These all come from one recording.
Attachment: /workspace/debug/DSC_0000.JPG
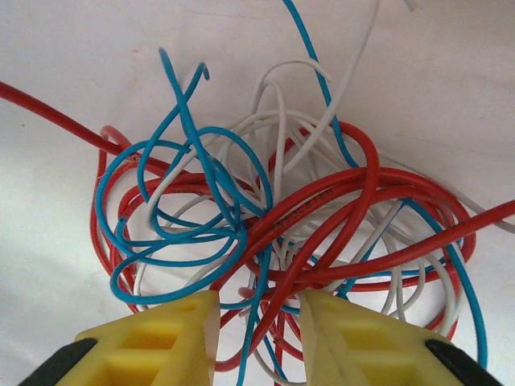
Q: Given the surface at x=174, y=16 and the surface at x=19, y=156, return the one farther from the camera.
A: That's the surface at x=19, y=156.
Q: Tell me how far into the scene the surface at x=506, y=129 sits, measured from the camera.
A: Estimated at 10 cm.
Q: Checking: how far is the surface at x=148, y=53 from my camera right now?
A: Roughly 12 cm.
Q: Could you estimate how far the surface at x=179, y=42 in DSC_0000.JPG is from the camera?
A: Roughly 12 cm.
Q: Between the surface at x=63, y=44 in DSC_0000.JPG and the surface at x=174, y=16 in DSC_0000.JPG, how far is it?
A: Somewhere around 5 cm.
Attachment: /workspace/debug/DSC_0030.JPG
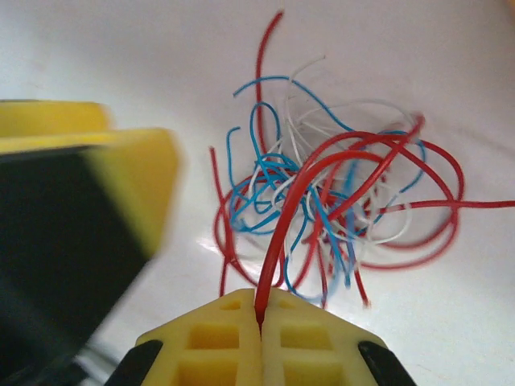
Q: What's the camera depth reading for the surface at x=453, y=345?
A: Estimated at 21 cm.
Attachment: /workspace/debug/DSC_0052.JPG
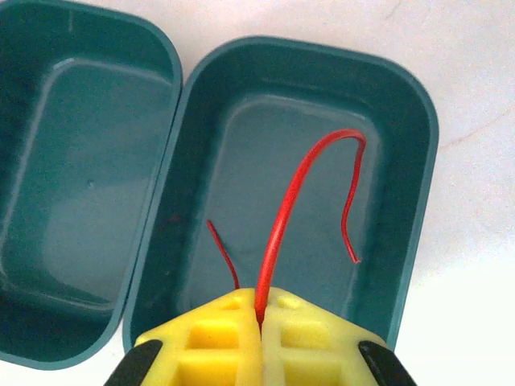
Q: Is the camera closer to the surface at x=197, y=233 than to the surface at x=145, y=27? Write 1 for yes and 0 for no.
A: 0
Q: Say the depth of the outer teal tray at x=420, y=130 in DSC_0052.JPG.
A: I'd estimate 20 cm.
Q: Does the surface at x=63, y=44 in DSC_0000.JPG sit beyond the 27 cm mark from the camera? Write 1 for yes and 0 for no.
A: 0
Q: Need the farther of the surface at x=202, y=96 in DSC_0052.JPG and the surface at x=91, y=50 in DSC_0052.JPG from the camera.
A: It's the surface at x=91, y=50 in DSC_0052.JPG.
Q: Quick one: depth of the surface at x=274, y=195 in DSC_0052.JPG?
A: 26 cm or so.
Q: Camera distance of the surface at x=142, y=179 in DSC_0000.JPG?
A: The surface at x=142, y=179 in DSC_0000.JPG sits about 11 cm away.
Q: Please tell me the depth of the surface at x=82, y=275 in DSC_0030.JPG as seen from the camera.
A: It's roughly 7 cm from the lens.
